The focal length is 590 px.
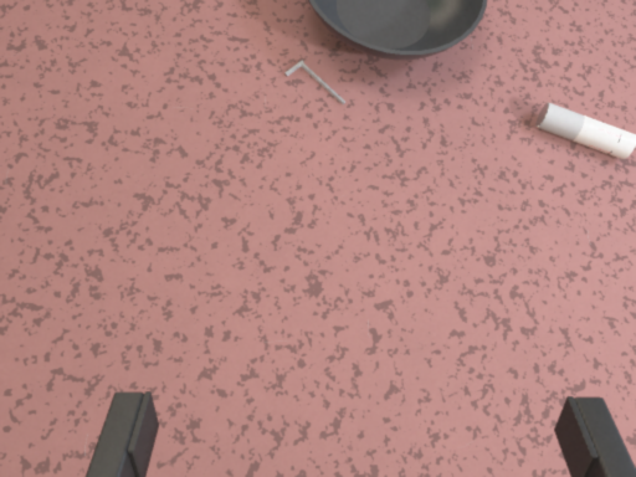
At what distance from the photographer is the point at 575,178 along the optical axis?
0.411m

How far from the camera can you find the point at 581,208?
0.403 m

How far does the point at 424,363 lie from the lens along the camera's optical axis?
0.349 m

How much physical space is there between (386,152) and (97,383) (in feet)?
0.748

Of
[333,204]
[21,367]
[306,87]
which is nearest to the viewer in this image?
[21,367]

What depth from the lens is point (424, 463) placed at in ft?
1.078

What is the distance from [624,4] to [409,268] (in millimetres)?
303

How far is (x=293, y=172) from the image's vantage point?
383 mm

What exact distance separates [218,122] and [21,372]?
18.9cm

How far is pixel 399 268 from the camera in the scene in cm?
36.9

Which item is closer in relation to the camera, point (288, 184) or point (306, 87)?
point (288, 184)

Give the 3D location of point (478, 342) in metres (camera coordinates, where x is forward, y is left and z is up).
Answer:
(0.358, -0.097, -0.063)

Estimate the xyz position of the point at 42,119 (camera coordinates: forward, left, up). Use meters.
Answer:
(0.372, 0.173, 0.074)

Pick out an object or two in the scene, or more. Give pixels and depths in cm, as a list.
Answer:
- battery [585,131]: 40.7 cm
- hex key [316,77]: 40.9 cm

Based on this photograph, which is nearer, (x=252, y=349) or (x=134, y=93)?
(x=252, y=349)

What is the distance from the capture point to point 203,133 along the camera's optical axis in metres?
0.384

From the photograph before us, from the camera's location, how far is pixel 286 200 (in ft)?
1.230

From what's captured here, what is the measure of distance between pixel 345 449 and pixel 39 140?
0.261 metres
